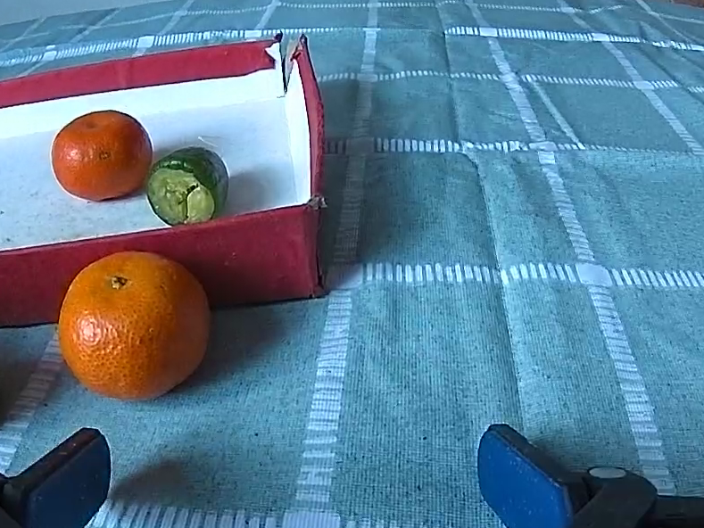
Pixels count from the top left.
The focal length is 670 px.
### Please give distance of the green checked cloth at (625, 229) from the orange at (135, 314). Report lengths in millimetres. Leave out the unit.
187

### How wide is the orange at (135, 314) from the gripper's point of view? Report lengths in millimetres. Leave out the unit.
42

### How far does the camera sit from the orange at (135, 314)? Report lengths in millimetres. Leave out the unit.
172

